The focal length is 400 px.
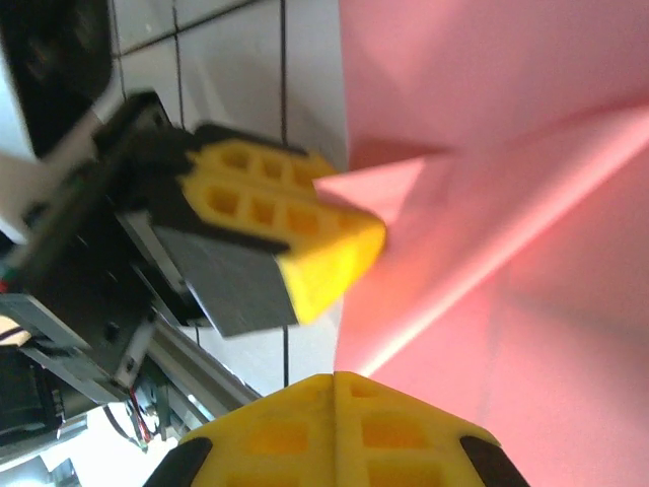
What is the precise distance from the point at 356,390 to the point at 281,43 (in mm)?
142

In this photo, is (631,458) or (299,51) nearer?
(631,458)

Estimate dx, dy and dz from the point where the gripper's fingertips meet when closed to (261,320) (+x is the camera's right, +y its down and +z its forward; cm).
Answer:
(-2.3, -1.1, 3.8)

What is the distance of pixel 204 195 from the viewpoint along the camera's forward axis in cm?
11.5

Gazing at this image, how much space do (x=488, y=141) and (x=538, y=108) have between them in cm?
1.5

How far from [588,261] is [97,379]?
0.460ft

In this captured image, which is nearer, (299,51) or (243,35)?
(299,51)

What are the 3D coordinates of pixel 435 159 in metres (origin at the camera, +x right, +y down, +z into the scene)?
(0.034, -0.027, 0.122)

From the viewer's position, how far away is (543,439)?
0.11 meters

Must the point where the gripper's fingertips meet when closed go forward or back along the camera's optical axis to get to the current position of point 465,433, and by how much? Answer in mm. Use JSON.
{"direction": "back", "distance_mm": 30}

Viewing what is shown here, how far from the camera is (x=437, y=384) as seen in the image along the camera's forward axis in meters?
0.14

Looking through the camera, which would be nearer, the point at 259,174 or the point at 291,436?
the point at 291,436

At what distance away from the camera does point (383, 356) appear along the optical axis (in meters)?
0.15

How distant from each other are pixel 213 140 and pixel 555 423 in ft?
0.44

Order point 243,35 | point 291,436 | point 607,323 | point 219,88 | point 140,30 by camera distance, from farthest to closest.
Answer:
point 140,30 > point 219,88 > point 243,35 > point 607,323 > point 291,436

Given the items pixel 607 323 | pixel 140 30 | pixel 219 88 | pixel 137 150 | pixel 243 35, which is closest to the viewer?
pixel 607 323

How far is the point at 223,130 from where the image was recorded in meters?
0.14

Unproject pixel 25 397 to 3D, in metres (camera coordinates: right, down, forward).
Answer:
(-0.250, 0.125, 0.333)

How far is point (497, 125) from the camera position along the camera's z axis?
0.11 m

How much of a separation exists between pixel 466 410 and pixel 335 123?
110 millimetres

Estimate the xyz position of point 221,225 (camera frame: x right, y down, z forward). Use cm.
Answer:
(-2.8, -0.6, 10.9)

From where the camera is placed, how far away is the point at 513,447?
0.12m

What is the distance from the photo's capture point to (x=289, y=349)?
0.650 ft

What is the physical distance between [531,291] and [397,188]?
4.9 centimetres

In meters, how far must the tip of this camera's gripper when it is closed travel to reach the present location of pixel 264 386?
0.14

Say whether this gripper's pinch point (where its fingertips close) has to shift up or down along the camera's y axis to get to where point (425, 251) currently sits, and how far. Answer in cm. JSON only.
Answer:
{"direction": "up", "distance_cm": 3.3}

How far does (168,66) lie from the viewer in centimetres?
24.2
